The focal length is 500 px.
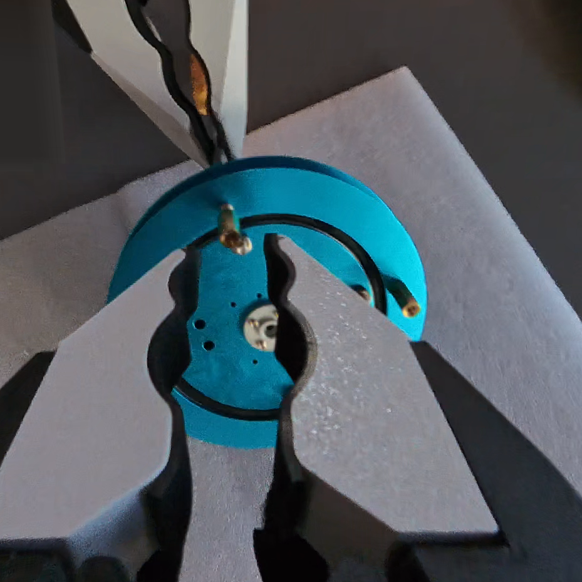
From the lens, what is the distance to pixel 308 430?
0.259 ft

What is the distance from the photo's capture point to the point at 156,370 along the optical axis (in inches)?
3.60

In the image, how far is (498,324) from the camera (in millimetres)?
246

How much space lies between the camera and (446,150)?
272 millimetres

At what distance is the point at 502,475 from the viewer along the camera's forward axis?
7.5 cm

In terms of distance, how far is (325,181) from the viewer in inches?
6.84

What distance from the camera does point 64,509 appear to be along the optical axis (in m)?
0.06
